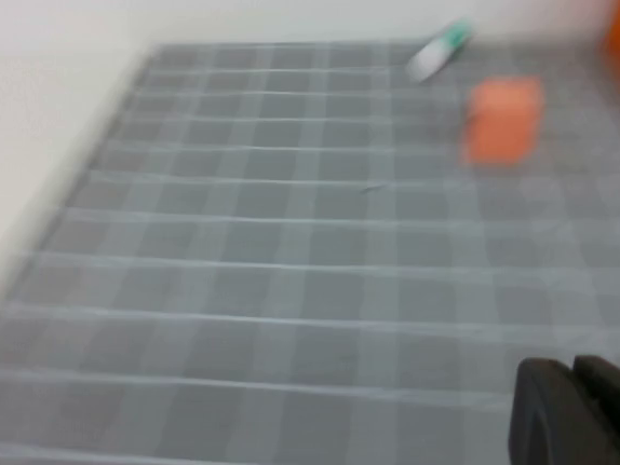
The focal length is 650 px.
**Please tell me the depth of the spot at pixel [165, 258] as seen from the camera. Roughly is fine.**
0.36 meters.

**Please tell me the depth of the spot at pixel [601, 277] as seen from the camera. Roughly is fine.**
0.34 meters.

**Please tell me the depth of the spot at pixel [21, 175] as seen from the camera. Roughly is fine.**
0.43 meters.

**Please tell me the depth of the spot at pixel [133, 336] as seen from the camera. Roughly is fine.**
0.32 meters.

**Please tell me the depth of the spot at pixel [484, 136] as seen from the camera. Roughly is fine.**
0.42 meters.

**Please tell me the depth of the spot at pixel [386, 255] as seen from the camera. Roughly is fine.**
0.36 meters.

